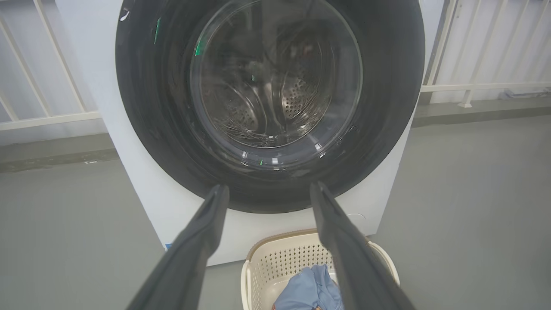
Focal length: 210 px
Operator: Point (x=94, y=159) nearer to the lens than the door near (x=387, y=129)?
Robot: no
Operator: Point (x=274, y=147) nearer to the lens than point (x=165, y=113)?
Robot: no
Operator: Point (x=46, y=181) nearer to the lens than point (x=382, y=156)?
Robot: no
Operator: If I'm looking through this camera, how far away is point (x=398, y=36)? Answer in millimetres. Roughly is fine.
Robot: approximately 306 millimetres
